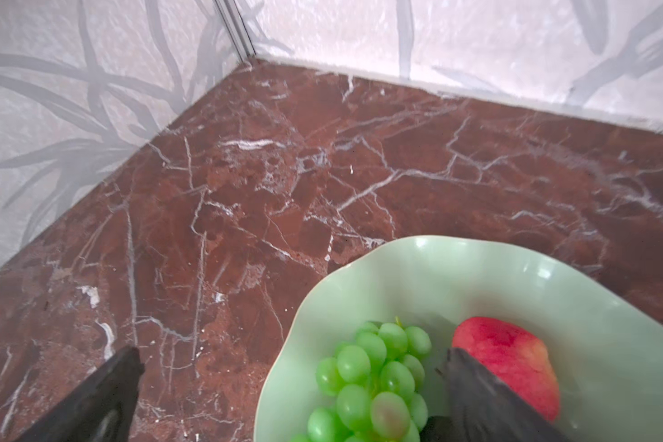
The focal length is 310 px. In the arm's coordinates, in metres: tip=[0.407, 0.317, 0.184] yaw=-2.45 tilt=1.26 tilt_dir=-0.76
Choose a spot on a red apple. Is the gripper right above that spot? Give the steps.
Red apple: at (504, 347)
Going straight down, the gripper lands at: (344, 419)
Gap right in the picture ≈ 0.092 m
Gap up in the picture ≈ 0.030 m
Picture right, in the arm's axes = (cos(yaw), sin(yaw)) = (cos(-2.45), sin(-2.45)) = (-0.770, -0.638)
Picture up, in the arm's axes = (-sin(yaw), cos(yaw)) = (0.638, -0.770)
Move = gap right * picture right + gap up * picture up = 0.092 * (-0.770, -0.638) + 0.030 * (0.638, -0.770) = (-0.052, -0.082) m
Goal = tip + move = (0.407, 0.317) + (-0.052, -0.082) = (0.355, 0.235) m
Distance to move = sqrt((-0.052)^2 + (-0.082)^2) = 0.097 m
Lined up (within 0.02 m)? 0.097 >= 0.02, so no
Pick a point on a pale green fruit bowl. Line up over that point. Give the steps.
Pale green fruit bowl: at (646, 400)
Going straight down, the gripper lands at: (344, 419)
Gap right in the picture ≈ 0.145 m
Gap up in the picture ≈ 0.004 m
Picture right, in the arm's axes = (cos(yaw), sin(yaw)) = (cos(-2.45), sin(-2.45)) = (-0.770, -0.638)
Picture up, in the arm's axes = (-sin(yaw), cos(yaw)) = (0.638, -0.770)
Move = gap right * picture right + gap up * picture up = 0.145 * (-0.770, -0.638) + 0.004 * (0.638, -0.770) = (-0.109, -0.096) m
Goal = tip + move = (0.407, 0.317) + (-0.109, -0.096) = (0.298, 0.221) m
Distance to move = sqrt((-0.109)^2 + (-0.096)^2) = 0.145 m
Lined up before moving (within 0.02 m)? 0.145 >= 0.02, so no
